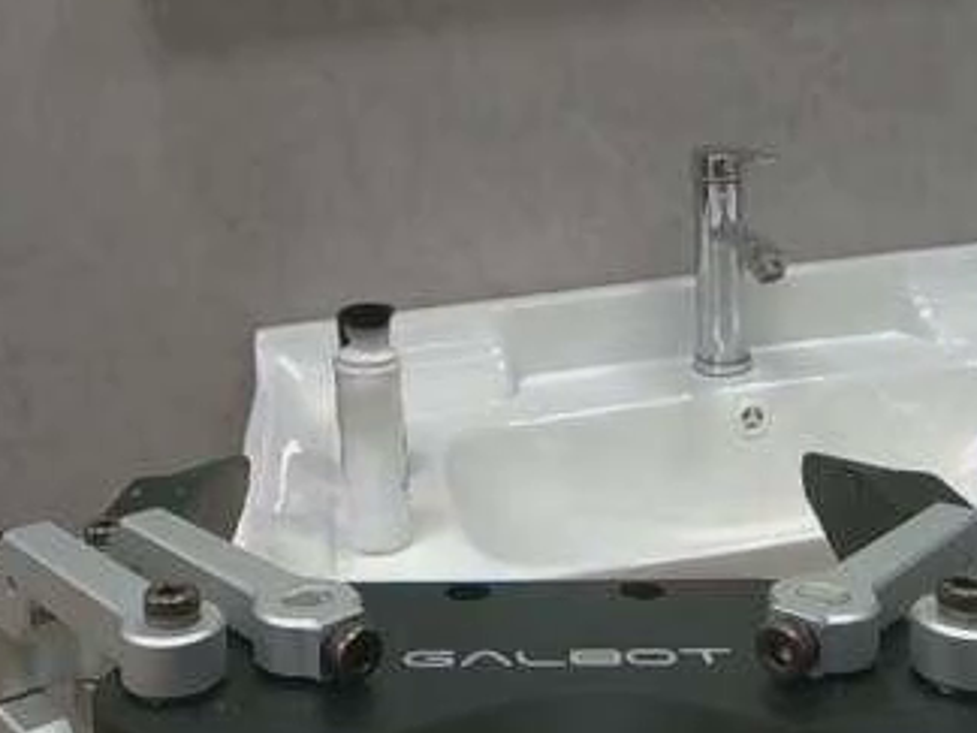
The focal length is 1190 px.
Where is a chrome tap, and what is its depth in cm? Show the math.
Location: (722, 257)
Endpoints: (740, 152), (740, 372)
Size in pixels = 372 - 152 = 220 px
Real size ≈ 18.8 cm
Depth = focal length × real size / size in pixels = 1190 × 18.8 / 220 = 101.7 cm
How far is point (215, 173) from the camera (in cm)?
99.9
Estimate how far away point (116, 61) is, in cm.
97.8
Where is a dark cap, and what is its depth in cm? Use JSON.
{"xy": [366, 318], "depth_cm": 68.4}
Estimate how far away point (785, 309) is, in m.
1.053
